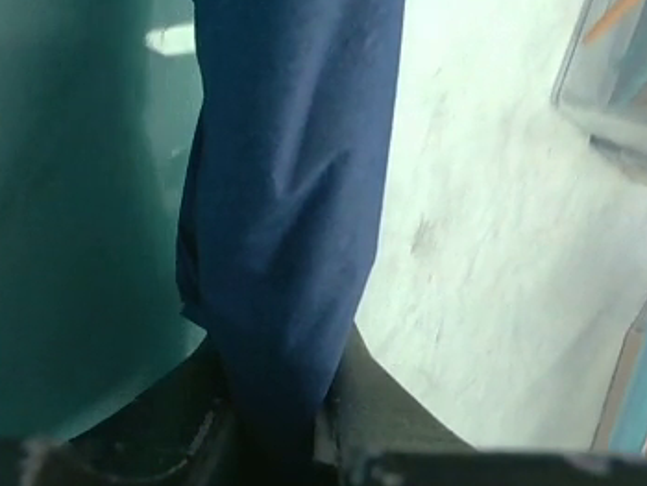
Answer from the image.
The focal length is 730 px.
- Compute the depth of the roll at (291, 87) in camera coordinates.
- 7.1 centimeters
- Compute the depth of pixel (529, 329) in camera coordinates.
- 39.1 centimeters
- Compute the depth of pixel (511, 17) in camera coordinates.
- 23.4 centimeters
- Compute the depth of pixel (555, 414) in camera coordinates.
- 54.1 centimeters
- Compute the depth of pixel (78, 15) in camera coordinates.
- 10.7 centimeters
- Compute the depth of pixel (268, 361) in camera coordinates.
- 8.3 centimeters
